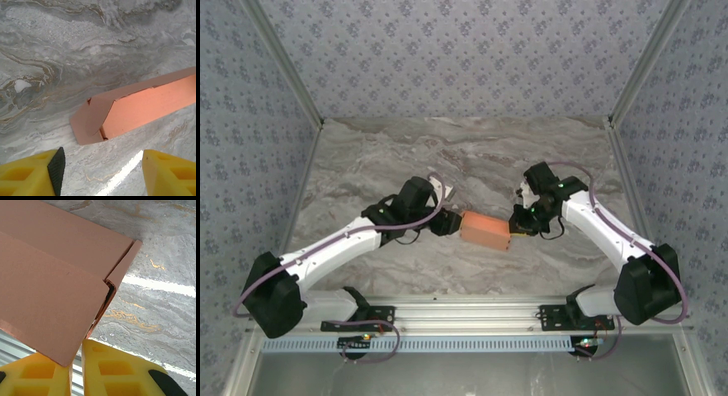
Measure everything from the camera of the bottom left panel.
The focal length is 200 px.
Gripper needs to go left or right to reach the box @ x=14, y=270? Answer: Left
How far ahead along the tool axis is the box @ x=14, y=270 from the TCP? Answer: 1.2 centimetres
